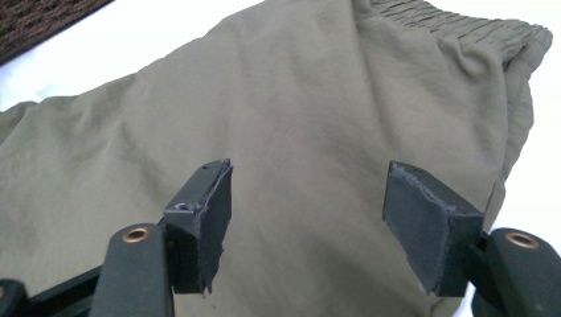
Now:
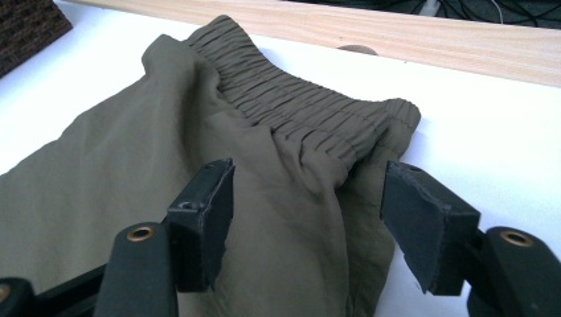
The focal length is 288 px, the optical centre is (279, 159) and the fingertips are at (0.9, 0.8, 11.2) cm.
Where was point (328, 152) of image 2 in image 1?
[491, 44]
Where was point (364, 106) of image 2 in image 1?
[509, 22]
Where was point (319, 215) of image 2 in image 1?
[480, 92]
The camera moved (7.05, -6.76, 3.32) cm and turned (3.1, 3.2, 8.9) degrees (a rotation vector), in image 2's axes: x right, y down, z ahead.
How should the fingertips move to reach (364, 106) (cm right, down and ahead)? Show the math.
Same point in image 1: (509, 22)
Lens distortion: small
Without the rotation = (509, 22) rotated by (-3.1, -3.2, -8.9) degrees = (458, 15)
Disparity in x = 458 - 364 = 94 px
Pixels from centre = 458 - 279 = 179 px
Depth = (focal length × move right - pixels from centre × move ahead) / disparity = (288 × 7.05 - 179 × 3.32) / 94 = (2030.4 - 594.28) / 94 = 1436.12 / 94 = 15.3 cm
Right of the camera = (x - centre x) × depth / focal length = (364 - 279) × 15.3 / 288 = 4.5 cm
Down from the camera = (y - centre y) × depth / focal length = (106 - 159) × 15.3 / 288 = -2.8 cm
From the fingertips = (right, down, depth) - fingertips = (4.5, -2.8, 15.3) - (0.9, 0.8, 11.2) = (3.6, -3.6, 4.1) cm
Between the fingers? no
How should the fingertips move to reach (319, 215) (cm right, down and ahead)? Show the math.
Same point in image 1: (480, 92)
Lens distortion: small
Without the rotation = (480, 92) rotated by (-3.1, -3.2, -8.9) degrees = (444, 83)
Disparity in y = 83 - 215 = -132 px
Pixels from centre = 83 - 159 = -76 px
Depth = (focal length × move down - pixels from centre × move ahead) / disparity = (288 × (-6.76) - (-76) × 3.32) / (-132) = (-1946.88 - (-252.32)) / (-132) = -1694.56 / (-132) = 12.8 cm
Right of the camera = (x - centre x) × depth / focal length = (319 - 279) × 12.8 / 288 = 1.8 cm
Down from the camera = (y - centre y) × depth / focal length = (215 - 159) × 12.8 / 288 = 2.5 cm
From the fingertips = (right, down, depth) - fingertips = (1.8, 2.5, 12.8) - (0.9, 0.8, 11.2) = (0.9, 1.7, 1.6) cm
Between the fingers? no
